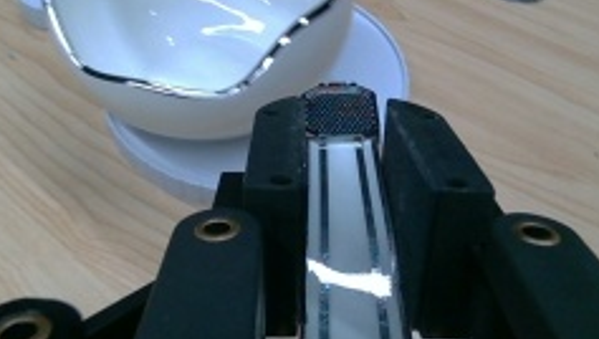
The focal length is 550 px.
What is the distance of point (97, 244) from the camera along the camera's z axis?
0.250 meters

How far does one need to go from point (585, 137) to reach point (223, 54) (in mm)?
203

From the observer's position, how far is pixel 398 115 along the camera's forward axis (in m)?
0.097

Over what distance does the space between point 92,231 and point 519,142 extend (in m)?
0.223

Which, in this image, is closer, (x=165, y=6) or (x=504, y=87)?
(x=165, y=6)

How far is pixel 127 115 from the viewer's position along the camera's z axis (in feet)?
0.754

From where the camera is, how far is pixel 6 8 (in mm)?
343

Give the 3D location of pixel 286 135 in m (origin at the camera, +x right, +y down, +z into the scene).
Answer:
(-0.002, -0.006, 0.094)

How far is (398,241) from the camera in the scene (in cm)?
9.1

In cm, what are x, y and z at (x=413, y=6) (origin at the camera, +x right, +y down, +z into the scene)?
(7.7, -11.1, 36.6)

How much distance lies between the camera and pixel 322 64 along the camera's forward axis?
23.3 cm

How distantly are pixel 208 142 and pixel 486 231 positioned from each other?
206mm

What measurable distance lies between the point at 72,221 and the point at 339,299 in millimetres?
207

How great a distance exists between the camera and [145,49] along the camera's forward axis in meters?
0.284

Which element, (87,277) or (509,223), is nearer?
(509,223)

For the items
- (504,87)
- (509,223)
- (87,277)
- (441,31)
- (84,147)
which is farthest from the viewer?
(441,31)

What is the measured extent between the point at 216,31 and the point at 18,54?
0.126m

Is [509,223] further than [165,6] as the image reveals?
No

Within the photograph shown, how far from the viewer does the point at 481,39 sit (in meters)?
0.349

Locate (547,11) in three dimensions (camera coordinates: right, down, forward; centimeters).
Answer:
(17.1, -10.9, 37.0)

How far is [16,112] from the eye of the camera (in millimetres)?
292

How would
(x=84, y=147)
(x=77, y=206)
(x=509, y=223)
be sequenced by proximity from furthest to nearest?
(x=84, y=147)
(x=77, y=206)
(x=509, y=223)

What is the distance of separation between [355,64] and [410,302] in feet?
0.777
